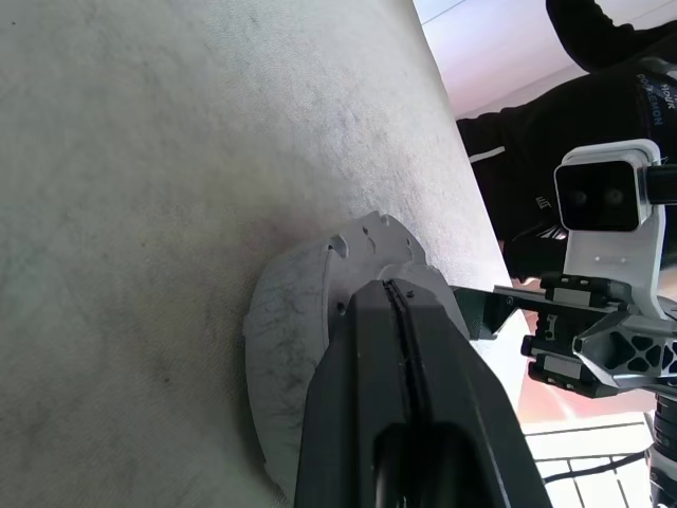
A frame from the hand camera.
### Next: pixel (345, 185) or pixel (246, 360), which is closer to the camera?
pixel (246, 360)

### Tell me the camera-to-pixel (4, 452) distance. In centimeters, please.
6.1 cm

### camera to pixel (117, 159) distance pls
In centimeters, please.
9.3 cm

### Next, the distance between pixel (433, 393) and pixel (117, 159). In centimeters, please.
8.2 cm

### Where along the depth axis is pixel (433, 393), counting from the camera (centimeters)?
6.0 cm

